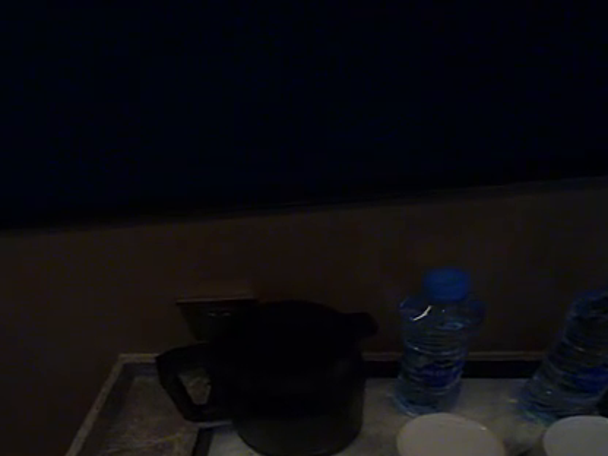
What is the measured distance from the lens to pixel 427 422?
1.181 feet

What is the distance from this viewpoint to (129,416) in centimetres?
48.9

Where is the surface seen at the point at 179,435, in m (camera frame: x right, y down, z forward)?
(-0.139, 0.303, 0.461)

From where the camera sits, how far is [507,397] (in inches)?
19.12

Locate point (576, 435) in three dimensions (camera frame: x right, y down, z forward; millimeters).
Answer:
(213, 207, 345)

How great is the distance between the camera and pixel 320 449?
0.41 metres

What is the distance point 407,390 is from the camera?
0.45 m

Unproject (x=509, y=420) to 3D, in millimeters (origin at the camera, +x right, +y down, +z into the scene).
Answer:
(211, 251, 450)

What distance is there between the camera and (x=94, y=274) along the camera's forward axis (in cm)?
97.1

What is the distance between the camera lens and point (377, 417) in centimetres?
46.9

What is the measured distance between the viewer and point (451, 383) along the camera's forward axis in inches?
16.81

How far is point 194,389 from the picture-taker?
17.19 inches
